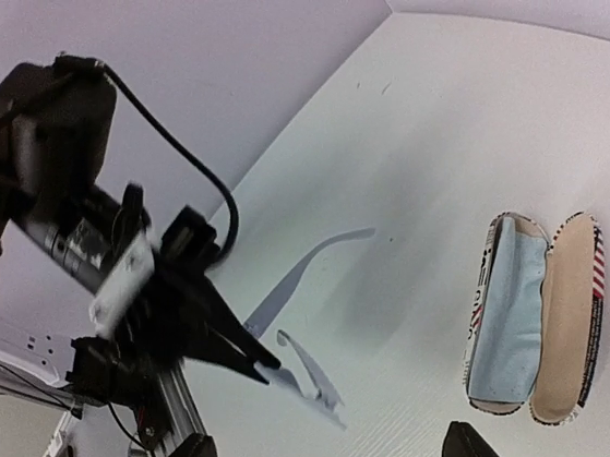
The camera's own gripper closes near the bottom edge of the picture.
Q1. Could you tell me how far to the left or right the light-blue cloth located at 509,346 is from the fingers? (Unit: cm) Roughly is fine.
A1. Right: 15cm.

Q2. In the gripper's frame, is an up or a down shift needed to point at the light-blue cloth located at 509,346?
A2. Down.

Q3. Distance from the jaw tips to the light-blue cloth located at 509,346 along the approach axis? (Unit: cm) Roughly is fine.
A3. 14cm.

